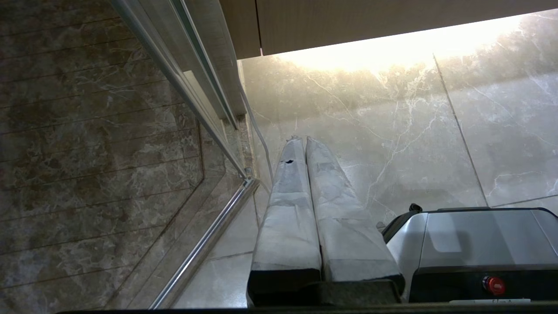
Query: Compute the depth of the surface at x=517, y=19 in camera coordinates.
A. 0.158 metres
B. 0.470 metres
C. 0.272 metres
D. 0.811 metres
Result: D
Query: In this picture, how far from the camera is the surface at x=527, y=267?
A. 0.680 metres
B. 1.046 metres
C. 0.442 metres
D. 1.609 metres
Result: C
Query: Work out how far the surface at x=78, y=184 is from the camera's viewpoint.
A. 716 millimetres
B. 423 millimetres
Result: A
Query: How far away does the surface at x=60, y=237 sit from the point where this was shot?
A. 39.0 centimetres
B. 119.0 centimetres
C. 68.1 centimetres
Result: C
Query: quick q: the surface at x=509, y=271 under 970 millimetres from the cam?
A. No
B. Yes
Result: B
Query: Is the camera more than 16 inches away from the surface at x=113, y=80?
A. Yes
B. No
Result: A
